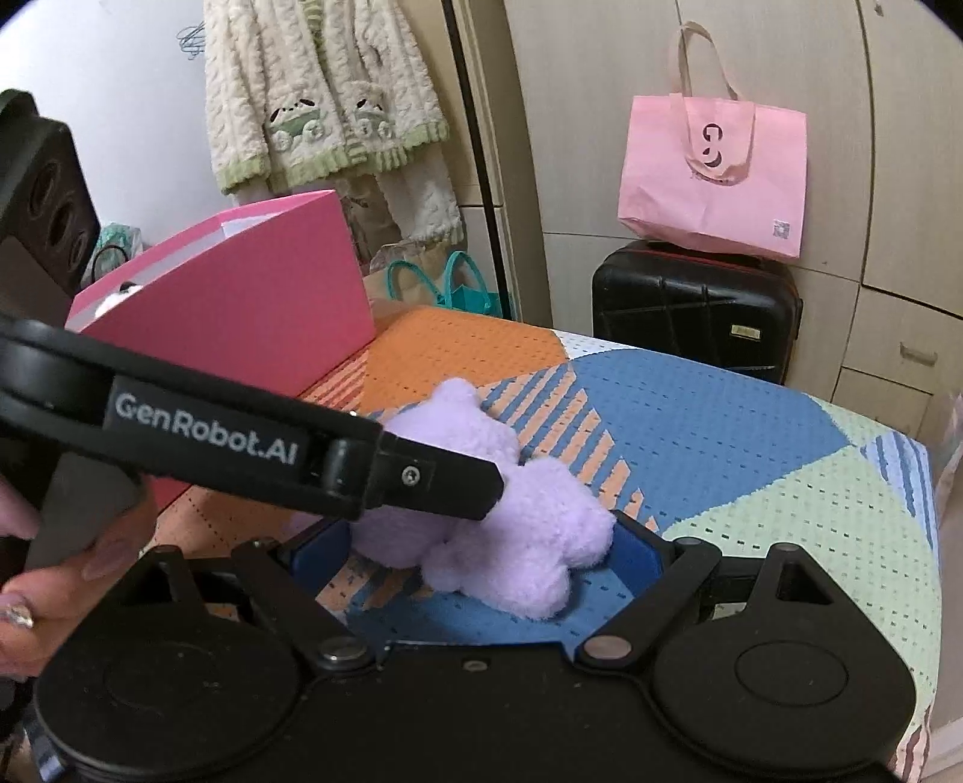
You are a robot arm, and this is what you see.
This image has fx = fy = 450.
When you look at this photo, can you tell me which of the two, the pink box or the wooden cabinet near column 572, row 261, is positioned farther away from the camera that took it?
the wooden cabinet
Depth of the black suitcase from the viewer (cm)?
about 57.9 centimeters
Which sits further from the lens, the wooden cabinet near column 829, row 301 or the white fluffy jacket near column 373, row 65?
the white fluffy jacket
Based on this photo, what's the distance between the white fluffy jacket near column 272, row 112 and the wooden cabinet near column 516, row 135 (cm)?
about 61.6 centimeters
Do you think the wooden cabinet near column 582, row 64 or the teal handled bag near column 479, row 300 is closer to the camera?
the wooden cabinet
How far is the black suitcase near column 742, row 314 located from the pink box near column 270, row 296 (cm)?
about 63.2 centimeters
